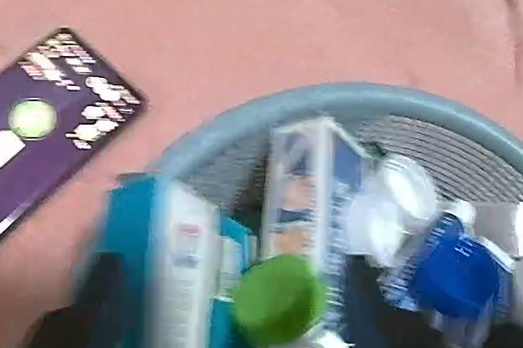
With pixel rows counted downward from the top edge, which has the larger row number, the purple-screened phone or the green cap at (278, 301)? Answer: The green cap
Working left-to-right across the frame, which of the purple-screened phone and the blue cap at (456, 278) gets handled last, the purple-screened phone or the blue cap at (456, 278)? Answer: The blue cap
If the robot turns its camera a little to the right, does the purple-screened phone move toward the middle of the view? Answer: No
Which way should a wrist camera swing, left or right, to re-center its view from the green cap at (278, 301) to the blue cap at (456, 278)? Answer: Right
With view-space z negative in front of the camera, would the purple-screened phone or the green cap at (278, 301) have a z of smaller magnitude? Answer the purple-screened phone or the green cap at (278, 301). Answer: The green cap
